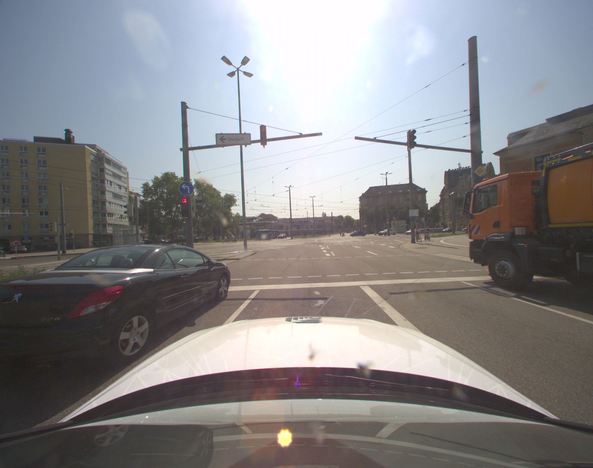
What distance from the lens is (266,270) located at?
9.50 meters

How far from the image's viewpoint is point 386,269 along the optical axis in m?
9.09

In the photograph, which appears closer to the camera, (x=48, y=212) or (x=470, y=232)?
(x=470, y=232)

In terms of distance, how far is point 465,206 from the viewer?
6750mm

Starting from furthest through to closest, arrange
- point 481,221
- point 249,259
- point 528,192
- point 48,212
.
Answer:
point 48,212 > point 249,259 > point 481,221 > point 528,192

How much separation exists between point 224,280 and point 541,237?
793 cm

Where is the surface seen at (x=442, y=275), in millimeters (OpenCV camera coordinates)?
(4937, 1452, 7717)

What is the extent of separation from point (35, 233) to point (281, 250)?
60437 millimetres

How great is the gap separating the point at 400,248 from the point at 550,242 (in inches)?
577

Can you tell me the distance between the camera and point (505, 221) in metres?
5.79

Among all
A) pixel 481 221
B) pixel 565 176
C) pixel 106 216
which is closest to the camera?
pixel 565 176

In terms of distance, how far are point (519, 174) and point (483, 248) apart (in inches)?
83.4

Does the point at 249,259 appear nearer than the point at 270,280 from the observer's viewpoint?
No

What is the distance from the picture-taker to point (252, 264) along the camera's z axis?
11499 millimetres

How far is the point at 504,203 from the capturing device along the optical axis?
5.83 m

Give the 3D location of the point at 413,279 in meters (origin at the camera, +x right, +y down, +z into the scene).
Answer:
(3.62, 1.47, 7.14)

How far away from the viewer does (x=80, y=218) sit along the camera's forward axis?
4917 centimetres

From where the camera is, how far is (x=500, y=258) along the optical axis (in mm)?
6016

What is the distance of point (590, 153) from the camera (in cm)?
402

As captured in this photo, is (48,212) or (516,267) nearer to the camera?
(516,267)

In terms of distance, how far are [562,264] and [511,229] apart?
1161mm

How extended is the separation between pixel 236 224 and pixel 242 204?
51.9 m

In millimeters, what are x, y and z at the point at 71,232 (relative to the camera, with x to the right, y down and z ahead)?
(-50270, 61, 48715)
